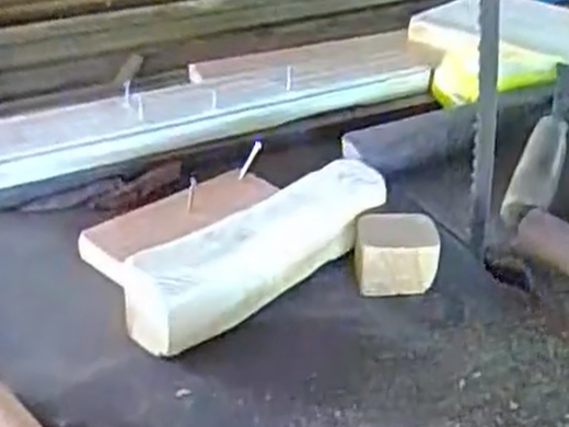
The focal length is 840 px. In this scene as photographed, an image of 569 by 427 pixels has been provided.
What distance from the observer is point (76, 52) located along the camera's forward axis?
5.286 feet

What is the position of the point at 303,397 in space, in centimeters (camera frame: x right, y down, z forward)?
(1.1, 9.7, 45.0)

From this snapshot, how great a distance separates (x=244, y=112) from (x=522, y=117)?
0.767 feet

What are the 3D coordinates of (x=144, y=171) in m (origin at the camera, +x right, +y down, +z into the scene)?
(-0.101, -0.031, 0.626)

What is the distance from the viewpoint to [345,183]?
0.530 meters

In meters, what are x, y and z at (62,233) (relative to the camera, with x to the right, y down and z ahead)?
(-0.149, 0.013, 0.587)

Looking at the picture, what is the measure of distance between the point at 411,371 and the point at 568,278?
0.132m

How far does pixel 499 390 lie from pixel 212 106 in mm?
317

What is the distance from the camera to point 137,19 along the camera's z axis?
1580 mm

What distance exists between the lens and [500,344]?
487 mm

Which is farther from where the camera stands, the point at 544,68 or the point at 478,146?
the point at 544,68

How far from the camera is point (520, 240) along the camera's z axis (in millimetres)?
544

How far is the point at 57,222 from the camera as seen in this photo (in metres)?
0.600

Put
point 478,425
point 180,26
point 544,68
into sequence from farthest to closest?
point 180,26, point 544,68, point 478,425

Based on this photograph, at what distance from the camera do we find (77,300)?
0.530 meters

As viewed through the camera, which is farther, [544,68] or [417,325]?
[544,68]

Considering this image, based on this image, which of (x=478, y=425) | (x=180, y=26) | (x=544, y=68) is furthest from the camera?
(x=180, y=26)

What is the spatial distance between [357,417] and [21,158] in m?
0.313

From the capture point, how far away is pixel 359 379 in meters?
0.461

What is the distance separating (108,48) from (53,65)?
107mm

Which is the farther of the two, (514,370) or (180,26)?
(180,26)

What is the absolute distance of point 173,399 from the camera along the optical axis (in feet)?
1.496

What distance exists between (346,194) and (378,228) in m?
0.030
